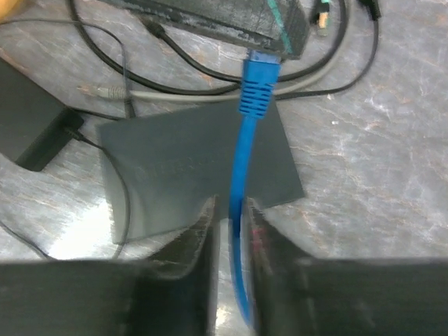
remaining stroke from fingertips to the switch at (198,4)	1.8 centimetres.
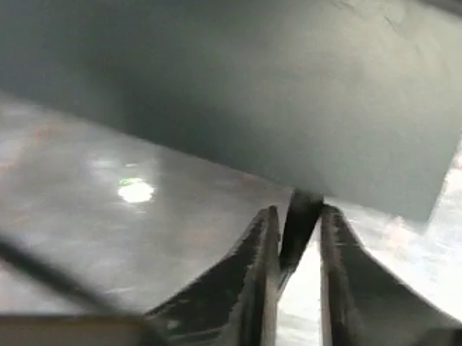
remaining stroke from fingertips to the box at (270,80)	2.7 centimetres.
